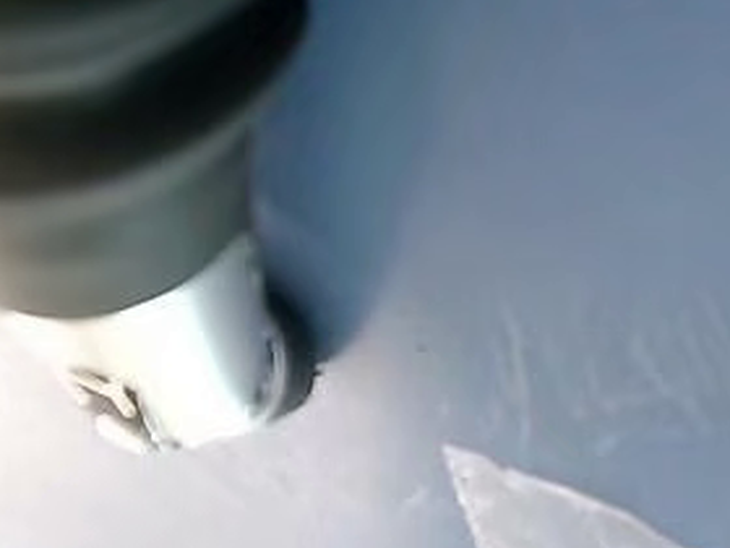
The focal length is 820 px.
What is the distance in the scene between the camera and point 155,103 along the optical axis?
2.63 inches

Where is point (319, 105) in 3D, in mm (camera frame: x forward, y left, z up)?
(84, 5, 17)

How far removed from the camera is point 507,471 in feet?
0.342

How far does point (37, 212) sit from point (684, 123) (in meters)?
0.054

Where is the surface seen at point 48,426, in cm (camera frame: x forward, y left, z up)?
(15.6, 6.0, -2.9)

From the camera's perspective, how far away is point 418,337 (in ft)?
0.321

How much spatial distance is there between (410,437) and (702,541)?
0.037 metres

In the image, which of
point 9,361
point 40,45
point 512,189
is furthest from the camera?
point 9,361

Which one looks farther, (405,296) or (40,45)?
(405,296)

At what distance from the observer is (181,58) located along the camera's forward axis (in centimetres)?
6.6

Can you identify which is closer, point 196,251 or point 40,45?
point 40,45

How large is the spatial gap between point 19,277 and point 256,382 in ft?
0.109

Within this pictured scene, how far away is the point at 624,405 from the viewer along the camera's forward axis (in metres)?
0.089

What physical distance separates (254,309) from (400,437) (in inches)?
1.14

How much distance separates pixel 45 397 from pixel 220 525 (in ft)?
0.129

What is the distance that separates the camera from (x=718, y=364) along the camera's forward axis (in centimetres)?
8.0

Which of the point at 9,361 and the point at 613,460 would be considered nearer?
the point at 613,460

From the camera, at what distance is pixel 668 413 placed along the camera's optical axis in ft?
0.285

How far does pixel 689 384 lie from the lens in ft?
0.274

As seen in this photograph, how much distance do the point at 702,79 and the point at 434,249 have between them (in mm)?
33

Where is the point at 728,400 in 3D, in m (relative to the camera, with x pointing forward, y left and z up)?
(0.082, -0.036, -0.013)

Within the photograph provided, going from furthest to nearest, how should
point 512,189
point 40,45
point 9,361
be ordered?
point 9,361 → point 512,189 → point 40,45

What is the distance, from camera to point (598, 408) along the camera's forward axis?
9.1 centimetres
